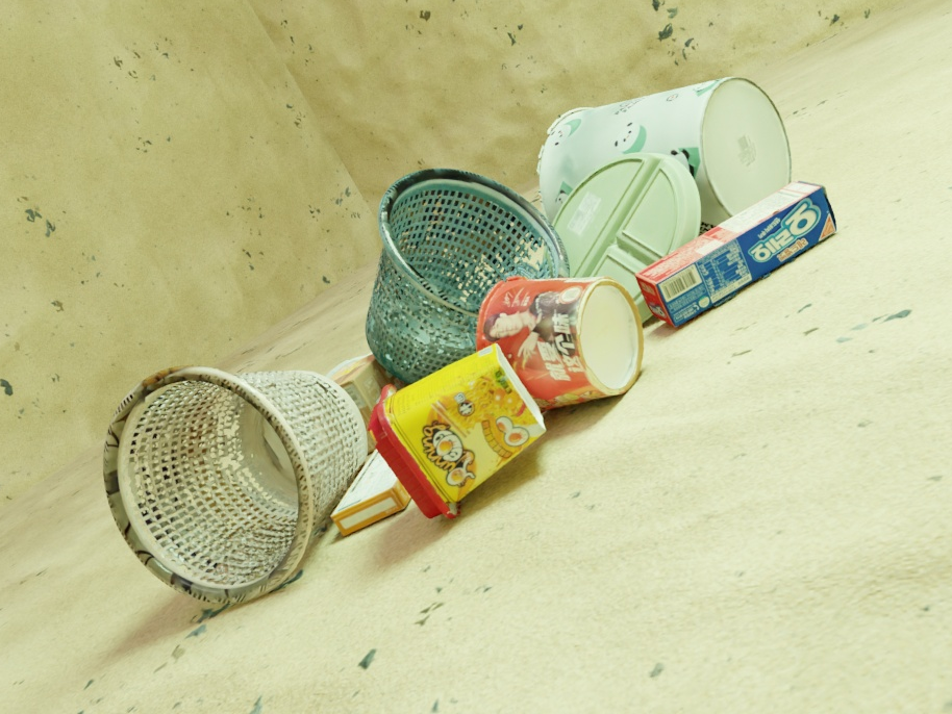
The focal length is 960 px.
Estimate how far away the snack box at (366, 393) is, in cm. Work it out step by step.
Edges: (327, 373), (367, 424)
True span ≈ 7.9 cm
Span in the image = √((367 − 327)² + (424 − 373)²) = 65 px
Distance from the camera = focal length × true span ÷ span in the image = 960 × 7.9 ÷ 65 = 116.7 cm
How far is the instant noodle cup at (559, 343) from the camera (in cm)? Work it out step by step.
Edges: (475, 343), (643, 343)
True span ≈ 15.7 cm
Span in the image = 643 − 475 = 168 px
Distance from the camera = focal length × true span ÷ span in the image = 960 × 15.7 ÷ 168 = 89.7 cm
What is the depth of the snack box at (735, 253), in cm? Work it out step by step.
Edges: (648, 306), (827, 200)
True span ≈ 21.5 cm
Span in the image = √((827 − 648)² + (306 − 200)²) = 208 px
Distance from the camera = focal length × true span ÷ span in the image = 960 × 21.5 ÷ 208 = 99.2 cm
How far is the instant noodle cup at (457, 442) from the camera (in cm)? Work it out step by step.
Edges: (392, 470), (520, 380)
True span ≈ 13.6 cm
Span in the image = √((520 − 392)² + (470 − 380)²) = 156 px
Distance from the camera = focal length × true span ÷ span in the image = 960 × 13.6 ÷ 156 = 83.7 cm
